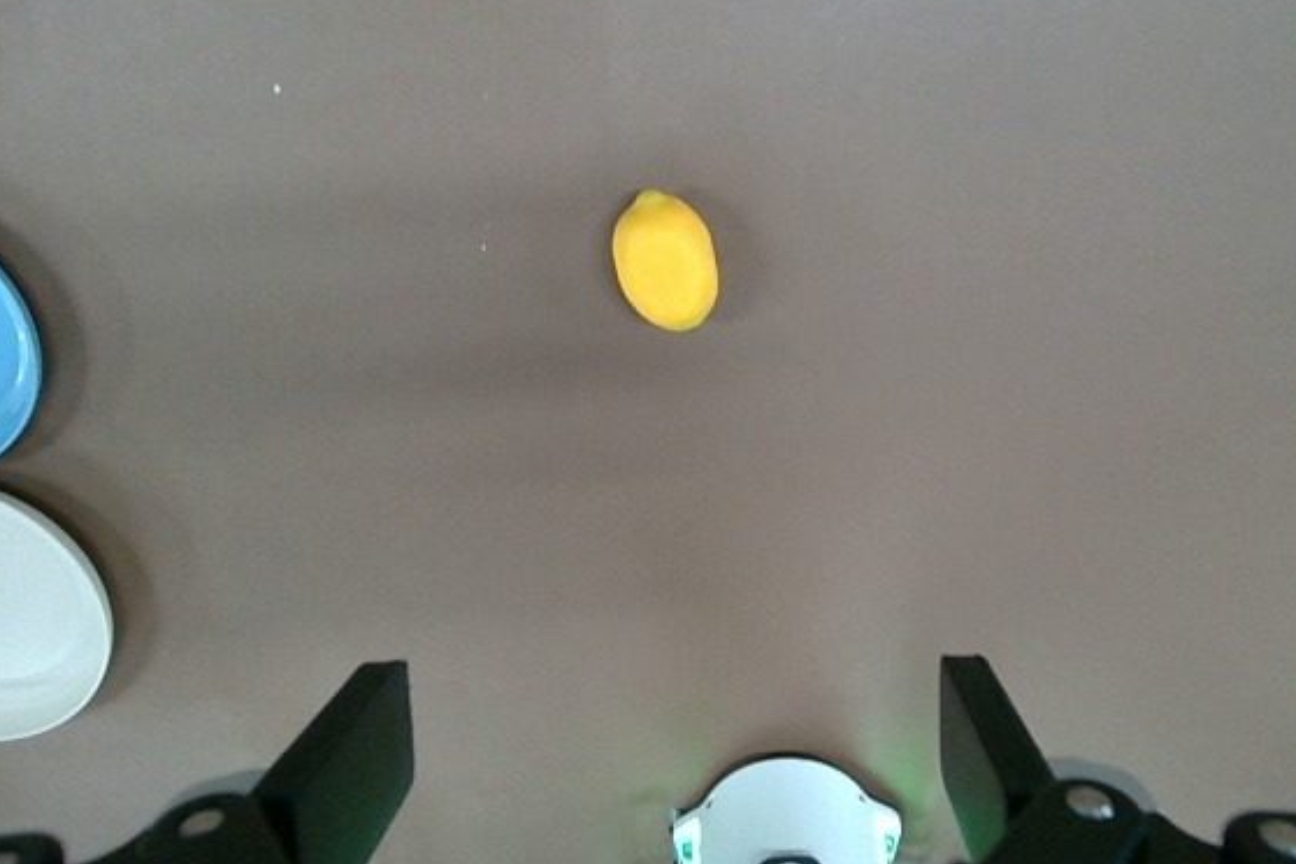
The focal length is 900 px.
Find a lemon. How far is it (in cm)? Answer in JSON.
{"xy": [665, 245], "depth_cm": 54.1}
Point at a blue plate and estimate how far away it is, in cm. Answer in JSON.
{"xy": [15, 354], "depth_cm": 60.5}
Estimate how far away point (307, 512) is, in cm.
65.8
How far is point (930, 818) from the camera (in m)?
0.747
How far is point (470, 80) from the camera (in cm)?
55.8
